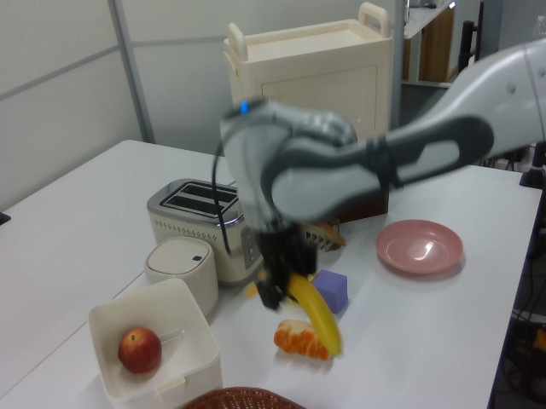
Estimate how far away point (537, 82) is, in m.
0.53
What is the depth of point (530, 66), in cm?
53.5
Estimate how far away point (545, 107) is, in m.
0.53
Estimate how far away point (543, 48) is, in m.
0.54
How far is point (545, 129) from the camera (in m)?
0.55
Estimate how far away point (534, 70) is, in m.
0.53
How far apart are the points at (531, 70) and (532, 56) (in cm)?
1.6
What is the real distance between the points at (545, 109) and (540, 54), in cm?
5.7
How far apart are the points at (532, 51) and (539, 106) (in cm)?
5.9
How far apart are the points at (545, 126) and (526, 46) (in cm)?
8.8
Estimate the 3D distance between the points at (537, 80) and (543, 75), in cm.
0.7
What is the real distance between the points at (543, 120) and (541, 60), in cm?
6.2
